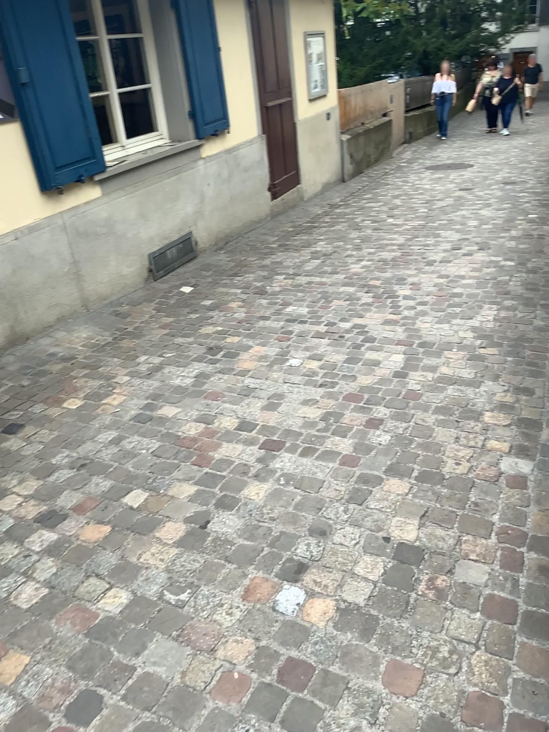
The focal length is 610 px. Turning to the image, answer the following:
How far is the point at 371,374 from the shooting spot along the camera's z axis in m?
3.05

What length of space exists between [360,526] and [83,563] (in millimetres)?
916

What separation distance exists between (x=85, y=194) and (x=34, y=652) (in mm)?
3234

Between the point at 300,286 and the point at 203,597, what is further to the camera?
the point at 300,286

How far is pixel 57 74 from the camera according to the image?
11.9 ft

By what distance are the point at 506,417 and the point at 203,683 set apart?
1.68m

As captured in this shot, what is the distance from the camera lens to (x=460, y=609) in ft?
5.52

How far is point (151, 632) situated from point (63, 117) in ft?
10.3

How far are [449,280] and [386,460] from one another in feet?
7.83

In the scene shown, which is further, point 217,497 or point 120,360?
point 120,360

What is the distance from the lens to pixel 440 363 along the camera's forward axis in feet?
10.2

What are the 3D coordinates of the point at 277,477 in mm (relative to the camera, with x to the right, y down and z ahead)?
(16, 455, 2320)

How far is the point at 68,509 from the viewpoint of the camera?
2.25m

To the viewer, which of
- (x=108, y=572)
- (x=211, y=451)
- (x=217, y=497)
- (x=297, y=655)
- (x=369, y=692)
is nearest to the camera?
(x=369, y=692)

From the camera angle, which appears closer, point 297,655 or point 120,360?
point 297,655

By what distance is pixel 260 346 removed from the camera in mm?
3506

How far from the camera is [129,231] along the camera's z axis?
4.59 m

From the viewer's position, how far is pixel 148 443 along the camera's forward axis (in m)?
2.62

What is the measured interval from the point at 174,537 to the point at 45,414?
1.21 m

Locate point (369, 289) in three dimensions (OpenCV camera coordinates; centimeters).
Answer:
(68, -49, 433)

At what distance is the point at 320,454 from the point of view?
7.99 ft

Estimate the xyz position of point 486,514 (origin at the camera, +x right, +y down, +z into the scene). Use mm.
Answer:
(711, 523, 2033)

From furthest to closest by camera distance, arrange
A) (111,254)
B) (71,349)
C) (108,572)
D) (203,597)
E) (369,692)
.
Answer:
(111,254), (71,349), (108,572), (203,597), (369,692)
